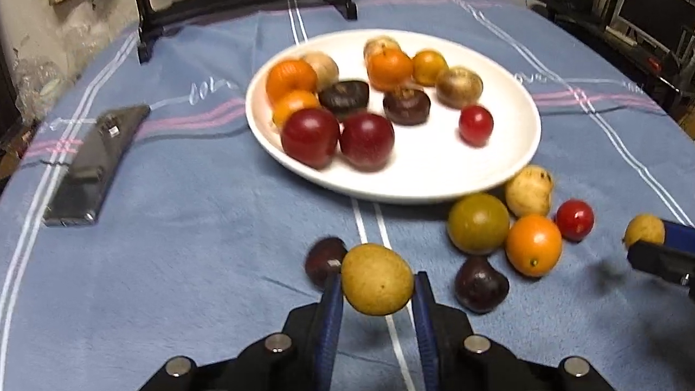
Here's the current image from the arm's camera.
Flicking between left and right images of a stereo camera here, which would appear to jump more: the small yellow fruit at <377, 278> or the cherry tomato at <476, 121>? Format: JSON

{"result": "the small yellow fruit"}

If the two objects were slid sideways until they lined up along the camera's line of sight, which would block the other from view, the cherry tomato at <476, 121> or the small yellow fruit at <377, 278>? Format: JSON

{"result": "the small yellow fruit"}

